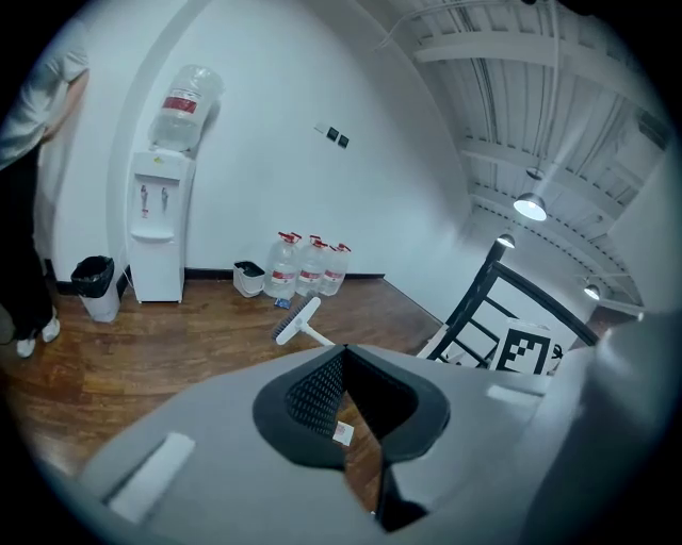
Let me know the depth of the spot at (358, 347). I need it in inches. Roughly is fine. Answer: 4 inches.
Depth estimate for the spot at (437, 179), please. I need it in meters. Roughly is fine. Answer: Its depth is about 2.28 meters.
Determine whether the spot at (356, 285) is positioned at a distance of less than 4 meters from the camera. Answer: Yes
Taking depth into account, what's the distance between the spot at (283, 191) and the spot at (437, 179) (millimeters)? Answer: Approximately 2507 millimeters.
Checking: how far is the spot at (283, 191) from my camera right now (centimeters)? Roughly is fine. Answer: About 112 centimeters from the camera.
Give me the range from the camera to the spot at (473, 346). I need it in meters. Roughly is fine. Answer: Around 3.81 meters.
